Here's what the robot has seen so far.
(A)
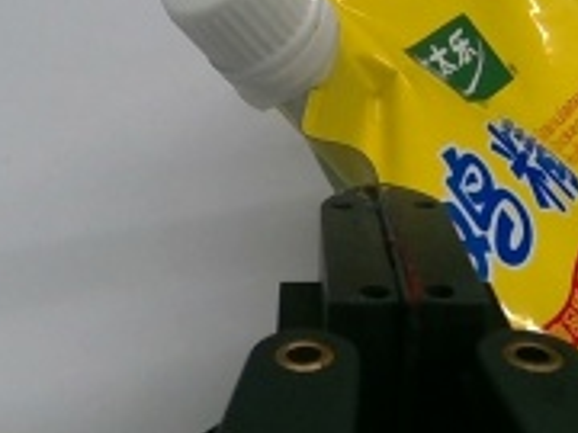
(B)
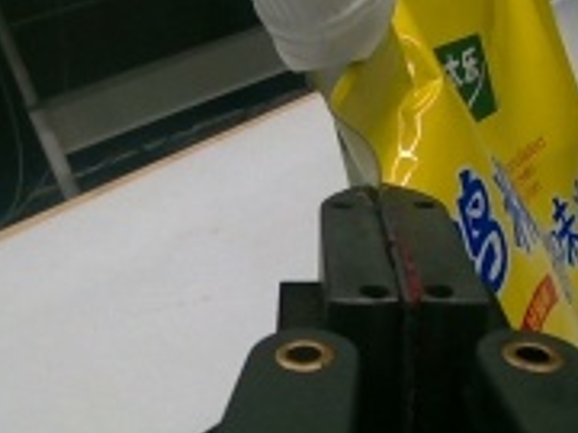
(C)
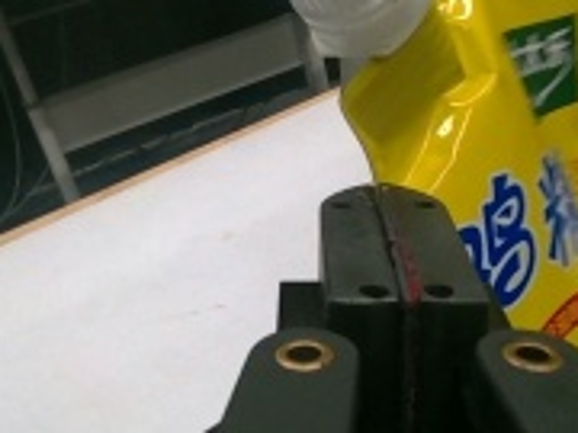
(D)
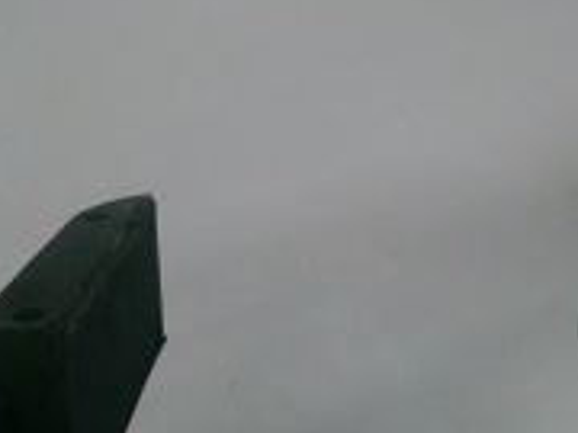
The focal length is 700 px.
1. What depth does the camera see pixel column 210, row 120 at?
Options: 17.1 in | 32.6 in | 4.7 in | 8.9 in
8.9 in
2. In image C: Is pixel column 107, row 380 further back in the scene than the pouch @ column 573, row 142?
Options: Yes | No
Yes
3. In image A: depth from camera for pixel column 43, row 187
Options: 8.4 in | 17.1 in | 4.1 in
8.4 in
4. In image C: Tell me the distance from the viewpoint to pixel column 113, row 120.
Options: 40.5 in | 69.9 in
69.9 in
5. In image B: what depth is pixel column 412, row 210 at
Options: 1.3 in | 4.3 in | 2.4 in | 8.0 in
4.3 in
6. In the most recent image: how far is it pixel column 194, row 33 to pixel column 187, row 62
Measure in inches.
0.7 in
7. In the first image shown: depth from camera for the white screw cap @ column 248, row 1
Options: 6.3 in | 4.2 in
4.2 in
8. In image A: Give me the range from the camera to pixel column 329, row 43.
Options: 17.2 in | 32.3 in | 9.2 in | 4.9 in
4.9 in
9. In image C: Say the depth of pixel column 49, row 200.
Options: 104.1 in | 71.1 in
71.1 in
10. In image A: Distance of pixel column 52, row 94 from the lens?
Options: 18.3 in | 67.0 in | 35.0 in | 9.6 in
9.6 in
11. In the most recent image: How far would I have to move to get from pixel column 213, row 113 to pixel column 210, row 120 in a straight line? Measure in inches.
0.1 in
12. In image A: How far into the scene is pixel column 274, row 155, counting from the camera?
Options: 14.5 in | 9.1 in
9.1 in
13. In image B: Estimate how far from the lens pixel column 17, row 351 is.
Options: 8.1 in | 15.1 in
15.1 in
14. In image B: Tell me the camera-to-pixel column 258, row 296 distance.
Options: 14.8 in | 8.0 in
14.8 in
